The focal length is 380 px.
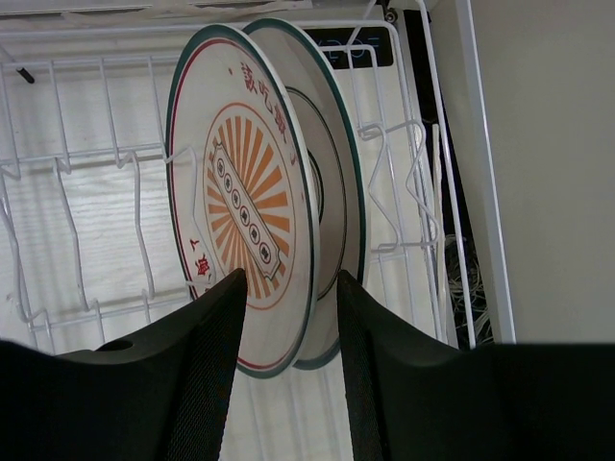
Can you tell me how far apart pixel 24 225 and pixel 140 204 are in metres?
0.079

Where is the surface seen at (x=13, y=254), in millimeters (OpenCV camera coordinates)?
(-208, 13, 263)

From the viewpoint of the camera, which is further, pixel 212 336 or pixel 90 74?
pixel 90 74

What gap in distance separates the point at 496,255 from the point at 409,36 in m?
0.224

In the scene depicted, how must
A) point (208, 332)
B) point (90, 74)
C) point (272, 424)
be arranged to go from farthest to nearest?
point (272, 424), point (90, 74), point (208, 332)

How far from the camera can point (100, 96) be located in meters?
0.274

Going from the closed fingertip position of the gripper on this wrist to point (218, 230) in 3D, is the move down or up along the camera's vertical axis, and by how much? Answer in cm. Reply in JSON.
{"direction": "up", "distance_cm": 2.0}

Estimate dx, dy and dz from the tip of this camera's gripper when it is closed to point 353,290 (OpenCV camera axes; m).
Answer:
(0.021, 0.000, -0.031)

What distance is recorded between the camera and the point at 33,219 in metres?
0.265

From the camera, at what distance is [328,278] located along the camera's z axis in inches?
6.38

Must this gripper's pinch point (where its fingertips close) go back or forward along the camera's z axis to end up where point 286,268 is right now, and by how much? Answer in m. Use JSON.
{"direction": "forward", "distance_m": 0.028}

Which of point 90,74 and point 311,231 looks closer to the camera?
point 311,231

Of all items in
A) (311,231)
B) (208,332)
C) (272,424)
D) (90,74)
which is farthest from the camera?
(272,424)

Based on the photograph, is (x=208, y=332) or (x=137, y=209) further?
(x=137, y=209)

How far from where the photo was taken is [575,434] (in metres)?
0.029

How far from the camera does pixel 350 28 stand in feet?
1.043

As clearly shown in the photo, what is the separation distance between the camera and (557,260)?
0.975 feet

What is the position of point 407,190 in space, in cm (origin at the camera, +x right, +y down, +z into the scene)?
(8.9, -4.1, 33.5)

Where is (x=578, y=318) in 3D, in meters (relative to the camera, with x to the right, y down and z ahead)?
(0.211, 0.064, 0.289)

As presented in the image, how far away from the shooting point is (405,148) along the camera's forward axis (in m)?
0.334

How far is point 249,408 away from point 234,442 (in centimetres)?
2.9

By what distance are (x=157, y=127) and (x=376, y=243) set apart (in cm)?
20.1

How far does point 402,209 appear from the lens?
13.19 inches

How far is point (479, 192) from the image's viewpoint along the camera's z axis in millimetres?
346

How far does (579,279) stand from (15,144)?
0.424m

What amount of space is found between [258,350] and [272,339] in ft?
0.054

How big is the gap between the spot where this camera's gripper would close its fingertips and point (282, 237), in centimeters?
3.2
